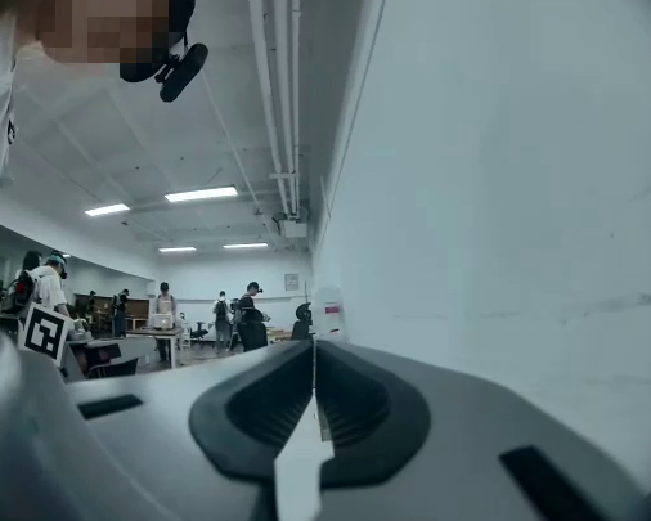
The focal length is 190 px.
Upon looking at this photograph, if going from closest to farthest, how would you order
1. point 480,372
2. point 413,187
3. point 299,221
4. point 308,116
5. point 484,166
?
1. point 484,166
2. point 480,372
3. point 413,187
4. point 308,116
5. point 299,221

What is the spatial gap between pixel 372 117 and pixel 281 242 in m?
4.36

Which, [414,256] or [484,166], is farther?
[414,256]

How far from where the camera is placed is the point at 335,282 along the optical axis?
2.11 m

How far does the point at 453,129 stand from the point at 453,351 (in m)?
0.53

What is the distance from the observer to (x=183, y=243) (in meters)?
4.39

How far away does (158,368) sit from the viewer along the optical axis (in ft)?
8.21

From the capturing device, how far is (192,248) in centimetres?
446.0

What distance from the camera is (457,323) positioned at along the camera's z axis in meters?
0.41

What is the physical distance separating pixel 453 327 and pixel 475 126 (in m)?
0.45

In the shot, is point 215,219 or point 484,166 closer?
point 484,166

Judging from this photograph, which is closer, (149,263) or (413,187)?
(413,187)

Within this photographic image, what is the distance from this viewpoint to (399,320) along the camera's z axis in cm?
71.6

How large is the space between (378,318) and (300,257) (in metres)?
4.35

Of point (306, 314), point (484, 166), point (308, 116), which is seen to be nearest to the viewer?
point (484, 166)

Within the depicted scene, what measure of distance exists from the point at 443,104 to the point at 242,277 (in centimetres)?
510.8

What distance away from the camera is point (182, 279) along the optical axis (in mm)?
4430

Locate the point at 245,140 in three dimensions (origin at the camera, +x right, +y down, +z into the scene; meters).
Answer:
(-1.191, -1.770, 2.444)

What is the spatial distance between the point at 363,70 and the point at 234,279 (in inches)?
195.53

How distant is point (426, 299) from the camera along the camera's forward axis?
21.33 inches

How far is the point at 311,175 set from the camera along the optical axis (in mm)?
3101

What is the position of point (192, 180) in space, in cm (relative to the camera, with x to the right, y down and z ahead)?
(-245.2, -144.3, 295.7)

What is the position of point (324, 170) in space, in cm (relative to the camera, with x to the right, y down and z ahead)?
(-0.2, -110.2, 222.9)
